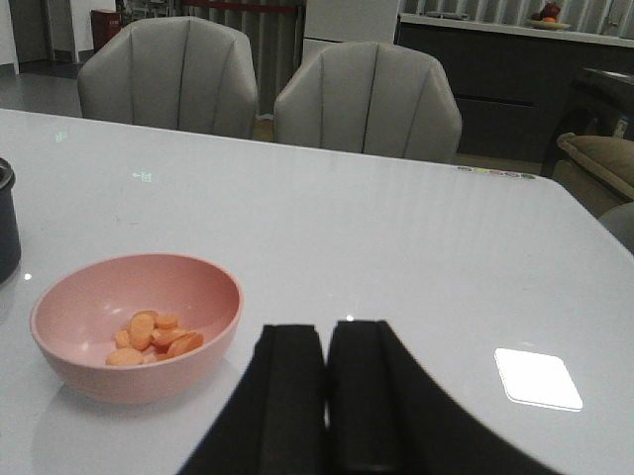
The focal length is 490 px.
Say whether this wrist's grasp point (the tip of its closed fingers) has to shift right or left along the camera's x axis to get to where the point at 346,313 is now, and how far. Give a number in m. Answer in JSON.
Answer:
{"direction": "right", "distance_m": 0.026}

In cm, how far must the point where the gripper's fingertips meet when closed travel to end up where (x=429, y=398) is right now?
3.8

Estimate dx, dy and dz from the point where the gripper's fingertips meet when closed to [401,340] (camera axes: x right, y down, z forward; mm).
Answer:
(72, 67, 303)

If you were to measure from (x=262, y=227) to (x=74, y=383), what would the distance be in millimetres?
326

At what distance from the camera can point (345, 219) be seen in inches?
25.12

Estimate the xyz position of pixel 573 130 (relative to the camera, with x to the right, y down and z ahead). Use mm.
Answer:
(987, -366, 1877)

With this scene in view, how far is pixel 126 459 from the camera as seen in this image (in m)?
0.291

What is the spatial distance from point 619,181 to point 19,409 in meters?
1.389

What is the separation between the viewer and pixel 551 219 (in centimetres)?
70.7

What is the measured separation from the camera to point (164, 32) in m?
1.357

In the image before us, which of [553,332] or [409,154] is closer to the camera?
[553,332]

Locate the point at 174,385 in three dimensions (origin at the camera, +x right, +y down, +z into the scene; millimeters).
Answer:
(-85, 97, 299)

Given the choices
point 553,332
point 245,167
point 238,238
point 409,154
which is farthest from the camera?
point 409,154

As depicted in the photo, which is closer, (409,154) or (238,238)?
(238,238)

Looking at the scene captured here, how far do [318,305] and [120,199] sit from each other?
32.2cm

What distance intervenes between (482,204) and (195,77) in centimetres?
92.8

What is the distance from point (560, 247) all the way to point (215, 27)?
110.2 centimetres

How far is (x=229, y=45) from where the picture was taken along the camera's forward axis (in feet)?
4.329

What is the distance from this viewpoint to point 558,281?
21.35 inches

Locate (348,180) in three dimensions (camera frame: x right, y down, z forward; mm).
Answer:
(54, -72, 773)

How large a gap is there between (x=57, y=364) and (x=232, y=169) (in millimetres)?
510

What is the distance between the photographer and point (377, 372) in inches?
3.56

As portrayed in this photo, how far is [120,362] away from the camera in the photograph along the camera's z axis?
13.43 inches

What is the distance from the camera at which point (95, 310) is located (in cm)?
36.2

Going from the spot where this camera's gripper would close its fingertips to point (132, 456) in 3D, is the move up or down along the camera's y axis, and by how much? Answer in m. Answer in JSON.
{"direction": "down", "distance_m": 0.105}

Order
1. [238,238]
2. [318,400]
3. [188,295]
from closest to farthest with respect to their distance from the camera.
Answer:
[318,400], [188,295], [238,238]

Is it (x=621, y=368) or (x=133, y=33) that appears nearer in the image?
(x=621, y=368)
